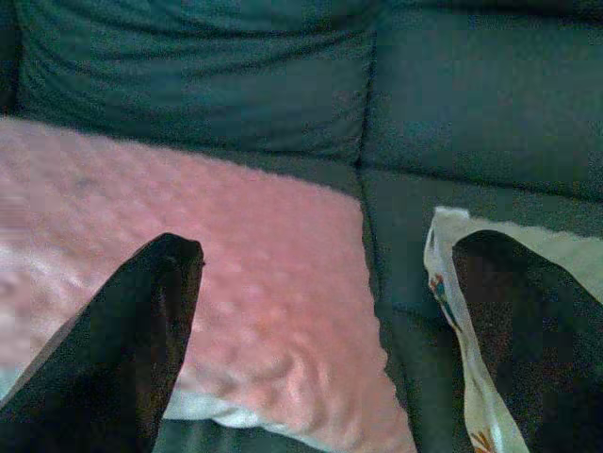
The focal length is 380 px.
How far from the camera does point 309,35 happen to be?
49.8 centimetres

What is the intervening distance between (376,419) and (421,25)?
51.1cm

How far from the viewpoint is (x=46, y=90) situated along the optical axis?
0.507 meters

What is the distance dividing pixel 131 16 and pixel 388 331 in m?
0.464

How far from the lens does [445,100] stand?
0.527 m

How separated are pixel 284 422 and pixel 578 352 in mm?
160

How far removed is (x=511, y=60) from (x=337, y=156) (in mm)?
265

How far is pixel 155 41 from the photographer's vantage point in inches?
18.51

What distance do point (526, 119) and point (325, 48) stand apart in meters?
0.291

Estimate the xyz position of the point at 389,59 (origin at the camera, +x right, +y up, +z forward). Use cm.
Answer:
(12.5, 23.0, 53.6)

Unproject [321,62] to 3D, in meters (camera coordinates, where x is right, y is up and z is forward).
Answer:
(0.028, 0.216, 0.513)

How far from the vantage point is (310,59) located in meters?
0.507

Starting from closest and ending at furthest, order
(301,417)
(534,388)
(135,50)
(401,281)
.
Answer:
(534,388)
(301,417)
(401,281)
(135,50)

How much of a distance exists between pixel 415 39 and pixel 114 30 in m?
0.396

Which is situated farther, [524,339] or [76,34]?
[76,34]

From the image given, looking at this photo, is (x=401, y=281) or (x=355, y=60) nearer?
(x=401, y=281)

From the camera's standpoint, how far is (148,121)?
0.506 metres

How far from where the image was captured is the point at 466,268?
96 millimetres

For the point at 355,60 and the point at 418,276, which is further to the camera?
the point at 355,60

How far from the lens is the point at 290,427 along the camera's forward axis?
0.624 ft

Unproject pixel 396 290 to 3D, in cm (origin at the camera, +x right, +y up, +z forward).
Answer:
(8.9, -6.3, 35.7)

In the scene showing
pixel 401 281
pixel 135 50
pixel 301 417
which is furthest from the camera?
pixel 135 50

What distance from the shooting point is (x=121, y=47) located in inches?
18.60
